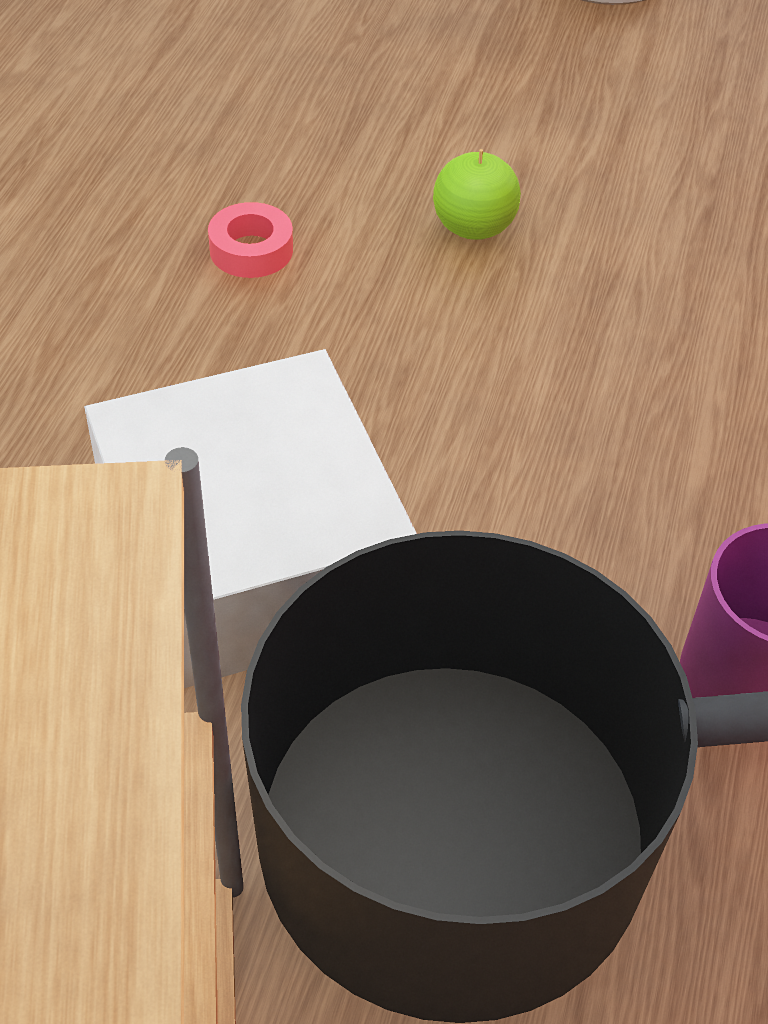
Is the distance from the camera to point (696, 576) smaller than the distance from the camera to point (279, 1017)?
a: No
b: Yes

a

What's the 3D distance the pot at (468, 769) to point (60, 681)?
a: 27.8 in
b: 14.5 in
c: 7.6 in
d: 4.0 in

b

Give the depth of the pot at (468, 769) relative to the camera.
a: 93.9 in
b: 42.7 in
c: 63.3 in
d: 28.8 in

d

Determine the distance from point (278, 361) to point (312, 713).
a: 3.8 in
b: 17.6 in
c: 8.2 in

c

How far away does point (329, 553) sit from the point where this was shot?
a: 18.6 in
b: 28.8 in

b

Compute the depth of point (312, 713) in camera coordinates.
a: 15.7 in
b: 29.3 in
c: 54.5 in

b

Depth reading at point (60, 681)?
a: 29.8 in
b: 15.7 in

b

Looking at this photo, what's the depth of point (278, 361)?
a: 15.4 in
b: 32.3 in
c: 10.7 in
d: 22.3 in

b

